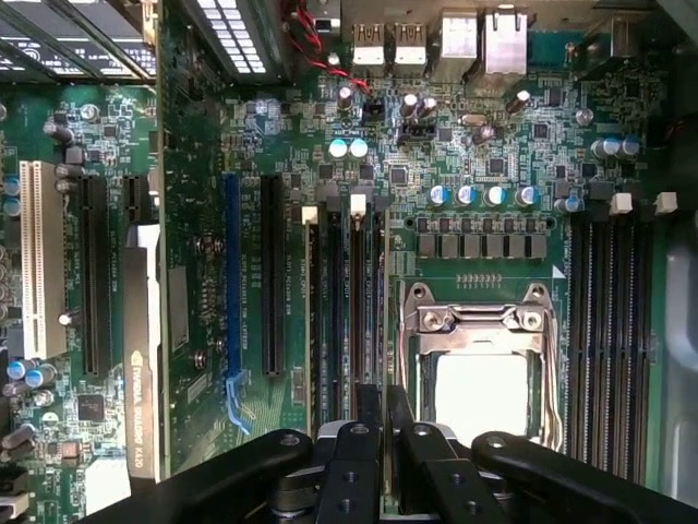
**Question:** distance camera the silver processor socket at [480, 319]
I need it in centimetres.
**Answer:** It's about 19.8 centimetres away.

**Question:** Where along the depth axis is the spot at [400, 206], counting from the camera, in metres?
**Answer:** The depth is 0.199 metres.

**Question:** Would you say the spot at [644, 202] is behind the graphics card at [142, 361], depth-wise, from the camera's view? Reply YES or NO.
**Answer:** YES

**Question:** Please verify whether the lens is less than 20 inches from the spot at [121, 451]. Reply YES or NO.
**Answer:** YES

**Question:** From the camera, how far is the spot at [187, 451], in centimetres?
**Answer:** Somewhere near 14.5 centimetres.

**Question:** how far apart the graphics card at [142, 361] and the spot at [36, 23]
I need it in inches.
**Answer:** Best guess: 4.8 inches.

